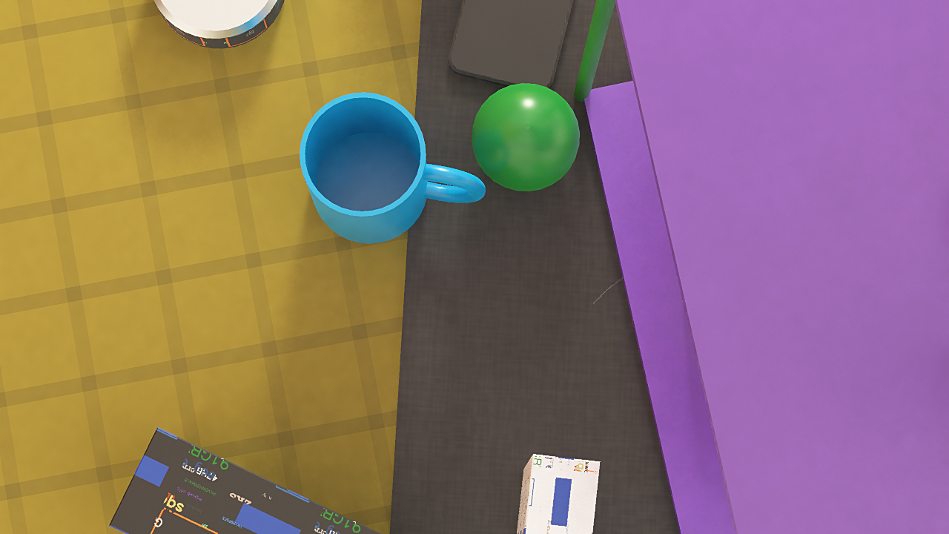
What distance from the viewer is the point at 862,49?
1136mm

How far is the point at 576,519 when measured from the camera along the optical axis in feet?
3.963

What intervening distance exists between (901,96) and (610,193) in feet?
0.980

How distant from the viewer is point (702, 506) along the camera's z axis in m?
1.372

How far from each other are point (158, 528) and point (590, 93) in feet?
1.264

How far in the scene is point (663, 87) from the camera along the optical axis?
1132 millimetres

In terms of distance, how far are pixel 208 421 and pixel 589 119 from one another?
304 millimetres

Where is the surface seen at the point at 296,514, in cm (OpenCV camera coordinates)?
(-10.2, 14.2, 127.9)

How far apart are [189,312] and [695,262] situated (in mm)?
402

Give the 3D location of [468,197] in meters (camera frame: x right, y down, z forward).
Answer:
(-0.004, -0.042, 1.359)

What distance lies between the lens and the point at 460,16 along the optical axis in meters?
1.414

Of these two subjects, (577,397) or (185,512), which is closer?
(185,512)

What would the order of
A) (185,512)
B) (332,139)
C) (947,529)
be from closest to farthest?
1. (947,529)
2. (185,512)
3. (332,139)

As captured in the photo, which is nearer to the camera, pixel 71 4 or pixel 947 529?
pixel 947 529

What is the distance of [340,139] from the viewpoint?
4.598 ft

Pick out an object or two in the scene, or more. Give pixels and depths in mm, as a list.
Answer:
- mug (374, 168): 1404 mm

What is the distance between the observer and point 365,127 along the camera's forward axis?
1393 mm

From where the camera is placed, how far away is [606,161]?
1.401 m
